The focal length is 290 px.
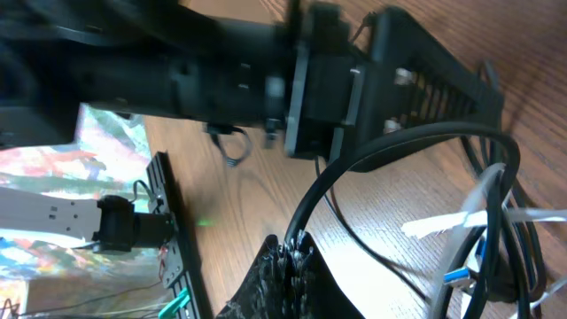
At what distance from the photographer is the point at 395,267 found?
284 millimetres

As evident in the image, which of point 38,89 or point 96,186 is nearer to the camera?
point 38,89

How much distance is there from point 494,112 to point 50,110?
0.685ft

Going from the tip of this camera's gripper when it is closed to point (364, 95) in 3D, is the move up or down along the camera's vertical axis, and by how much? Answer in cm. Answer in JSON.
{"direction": "up", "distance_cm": 6.0}

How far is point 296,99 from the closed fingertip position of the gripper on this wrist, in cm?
6.5

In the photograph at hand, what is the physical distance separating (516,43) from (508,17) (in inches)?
1.17

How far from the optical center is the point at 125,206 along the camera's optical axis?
485mm

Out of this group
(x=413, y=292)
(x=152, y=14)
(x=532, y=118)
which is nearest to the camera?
(x=152, y=14)

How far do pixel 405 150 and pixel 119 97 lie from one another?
0.14 meters

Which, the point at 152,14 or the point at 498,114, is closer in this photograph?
the point at 152,14

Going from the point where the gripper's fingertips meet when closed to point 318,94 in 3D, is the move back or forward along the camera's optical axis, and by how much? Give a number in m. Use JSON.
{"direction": "forward", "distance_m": 0.024}

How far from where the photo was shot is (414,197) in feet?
0.94

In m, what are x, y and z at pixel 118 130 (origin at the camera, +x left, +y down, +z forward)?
(0.569, -0.096, 1.000)

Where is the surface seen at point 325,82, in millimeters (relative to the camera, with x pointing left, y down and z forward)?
(-18, -31, 117)

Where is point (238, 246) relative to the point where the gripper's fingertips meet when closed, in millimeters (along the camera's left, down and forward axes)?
(64, 101, 346)

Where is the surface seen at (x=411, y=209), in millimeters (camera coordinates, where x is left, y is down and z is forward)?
(-131, 51, 287)

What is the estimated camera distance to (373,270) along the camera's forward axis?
298 mm

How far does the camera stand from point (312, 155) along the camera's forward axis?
0.422 ft

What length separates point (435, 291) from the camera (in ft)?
0.84

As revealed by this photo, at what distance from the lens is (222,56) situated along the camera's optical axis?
0.439 feet

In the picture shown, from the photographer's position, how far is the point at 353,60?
0.12 m

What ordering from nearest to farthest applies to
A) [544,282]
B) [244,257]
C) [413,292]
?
[544,282]
[413,292]
[244,257]

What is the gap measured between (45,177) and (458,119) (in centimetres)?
126.6

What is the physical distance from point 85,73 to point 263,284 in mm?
127

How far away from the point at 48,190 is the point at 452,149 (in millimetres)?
1281

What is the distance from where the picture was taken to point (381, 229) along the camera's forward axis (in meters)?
0.30

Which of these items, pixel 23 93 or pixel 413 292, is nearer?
pixel 23 93
